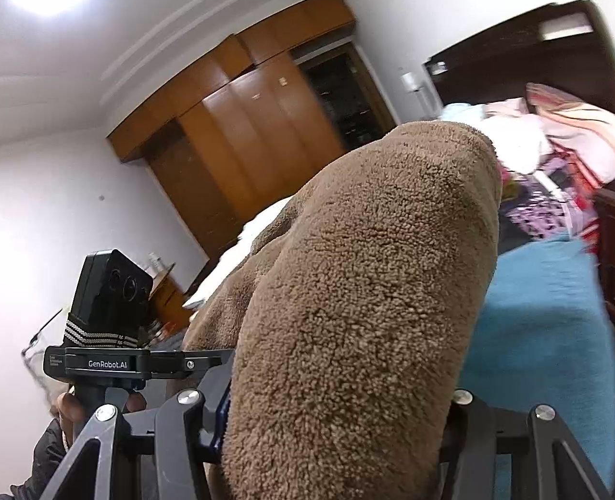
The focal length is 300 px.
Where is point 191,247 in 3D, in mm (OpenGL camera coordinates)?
(-1765, 54, -4256)

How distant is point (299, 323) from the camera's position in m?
0.071

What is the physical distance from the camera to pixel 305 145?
3.327m

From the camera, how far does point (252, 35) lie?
2791mm

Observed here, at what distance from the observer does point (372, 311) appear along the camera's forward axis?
6.9cm

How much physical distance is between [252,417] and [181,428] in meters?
0.023

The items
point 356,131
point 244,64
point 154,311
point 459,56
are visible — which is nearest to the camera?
point 459,56

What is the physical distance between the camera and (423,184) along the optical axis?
8.7cm

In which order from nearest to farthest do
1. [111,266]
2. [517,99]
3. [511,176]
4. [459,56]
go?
[111,266], [511,176], [517,99], [459,56]

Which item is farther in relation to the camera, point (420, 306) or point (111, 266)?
point (111, 266)

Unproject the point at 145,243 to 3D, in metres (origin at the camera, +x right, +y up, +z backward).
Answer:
(-2.028, 0.101, -3.324)

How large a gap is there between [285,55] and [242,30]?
2.136 feet

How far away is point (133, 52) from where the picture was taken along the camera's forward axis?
2.216m

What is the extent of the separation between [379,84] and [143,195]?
354.9cm

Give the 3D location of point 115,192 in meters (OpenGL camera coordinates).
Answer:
(-2.423, 0.739, -3.120)

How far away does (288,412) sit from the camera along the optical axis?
60 mm

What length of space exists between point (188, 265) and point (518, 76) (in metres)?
4.207

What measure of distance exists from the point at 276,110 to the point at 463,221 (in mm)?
3510

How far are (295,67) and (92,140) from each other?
276.5 centimetres

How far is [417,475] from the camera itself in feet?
0.176

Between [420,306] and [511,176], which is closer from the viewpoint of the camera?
[420,306]

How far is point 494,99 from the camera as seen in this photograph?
1.390 m
